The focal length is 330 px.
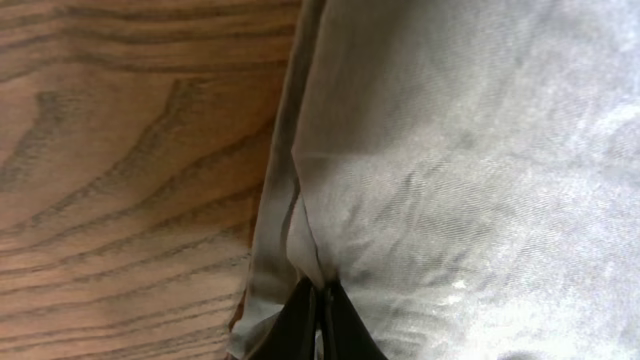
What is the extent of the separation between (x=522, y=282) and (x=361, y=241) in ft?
0.186

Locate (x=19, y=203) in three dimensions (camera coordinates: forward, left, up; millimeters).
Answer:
(82, 77, -6)

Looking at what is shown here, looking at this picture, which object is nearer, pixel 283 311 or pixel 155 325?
pixel 283 311

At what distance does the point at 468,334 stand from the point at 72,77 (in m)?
0.138

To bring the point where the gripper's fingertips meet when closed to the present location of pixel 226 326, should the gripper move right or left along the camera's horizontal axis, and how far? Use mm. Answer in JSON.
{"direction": "left", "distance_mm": 29}

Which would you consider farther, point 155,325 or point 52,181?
point 155,325

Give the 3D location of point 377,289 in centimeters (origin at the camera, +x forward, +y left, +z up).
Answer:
(10.2, -1.8, -3.4)

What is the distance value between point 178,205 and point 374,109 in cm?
5.7

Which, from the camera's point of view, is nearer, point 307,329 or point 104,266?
point 307,329

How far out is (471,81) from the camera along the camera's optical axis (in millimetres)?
79

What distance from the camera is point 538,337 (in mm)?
116

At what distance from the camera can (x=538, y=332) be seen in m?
0.115

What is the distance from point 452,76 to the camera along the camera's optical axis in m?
0.078

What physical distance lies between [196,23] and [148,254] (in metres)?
0.062

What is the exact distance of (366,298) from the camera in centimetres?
10.3

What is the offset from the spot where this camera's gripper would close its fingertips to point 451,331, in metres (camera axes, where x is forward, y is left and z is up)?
(0.017, -0.046, -0.018)

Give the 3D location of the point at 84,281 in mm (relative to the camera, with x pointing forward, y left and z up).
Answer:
(93, 68, -29)

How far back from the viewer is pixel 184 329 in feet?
0.337

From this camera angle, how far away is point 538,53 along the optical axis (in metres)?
0.077

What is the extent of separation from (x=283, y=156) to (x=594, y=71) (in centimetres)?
7.9

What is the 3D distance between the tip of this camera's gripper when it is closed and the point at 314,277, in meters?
0.005

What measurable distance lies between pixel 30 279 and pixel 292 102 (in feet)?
0.294

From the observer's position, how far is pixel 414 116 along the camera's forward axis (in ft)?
0.267

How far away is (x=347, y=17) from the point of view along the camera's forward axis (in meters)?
0.072

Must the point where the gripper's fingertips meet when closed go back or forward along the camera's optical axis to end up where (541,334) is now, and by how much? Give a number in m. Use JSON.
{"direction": "forward", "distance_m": 0.020}
